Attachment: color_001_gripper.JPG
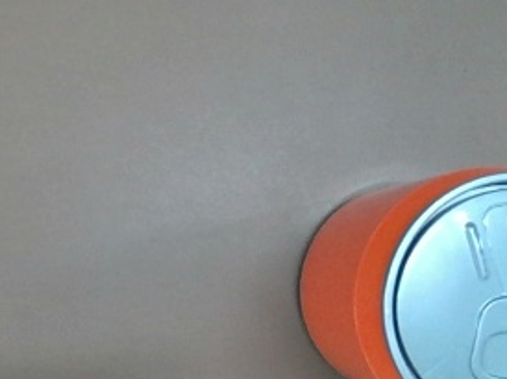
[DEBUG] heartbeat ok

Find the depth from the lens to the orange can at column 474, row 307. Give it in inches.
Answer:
The depth is 18 in.
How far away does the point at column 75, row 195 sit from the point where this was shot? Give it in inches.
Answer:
Around 25 in.
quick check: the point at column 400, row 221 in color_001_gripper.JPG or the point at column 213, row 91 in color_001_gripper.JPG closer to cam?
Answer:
The point at column 400, row 221 in color_001_gripper.JPG is nearer the lens.
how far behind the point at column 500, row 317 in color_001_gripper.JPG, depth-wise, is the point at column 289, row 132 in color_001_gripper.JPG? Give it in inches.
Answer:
Something like 8 in.
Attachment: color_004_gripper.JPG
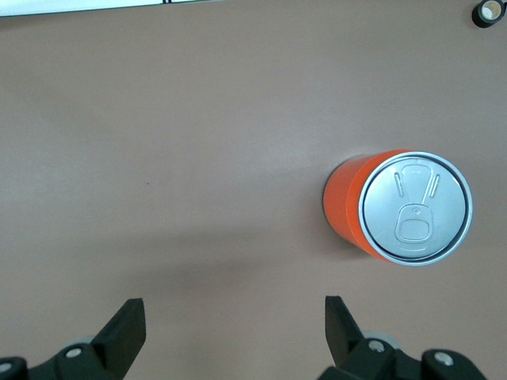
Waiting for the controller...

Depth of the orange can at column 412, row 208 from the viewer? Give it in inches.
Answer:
It's 17 in away.
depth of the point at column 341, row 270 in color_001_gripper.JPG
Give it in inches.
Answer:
I'd say 21 in.
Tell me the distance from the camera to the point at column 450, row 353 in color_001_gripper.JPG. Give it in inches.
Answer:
18 in, roughly.
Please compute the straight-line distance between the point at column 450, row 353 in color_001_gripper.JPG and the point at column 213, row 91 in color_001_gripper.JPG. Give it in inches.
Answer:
Around 12 in, point to point.
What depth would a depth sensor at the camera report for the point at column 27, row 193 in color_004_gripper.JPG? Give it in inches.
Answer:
Somewhere near 26 in.
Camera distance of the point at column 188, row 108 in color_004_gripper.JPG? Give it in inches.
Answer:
About 25 in.
